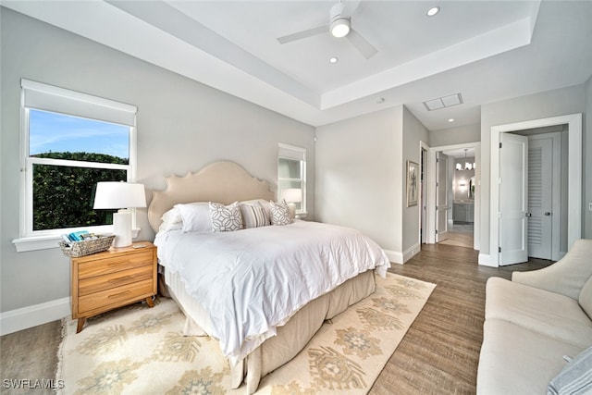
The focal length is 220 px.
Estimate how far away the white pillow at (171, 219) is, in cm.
261.1
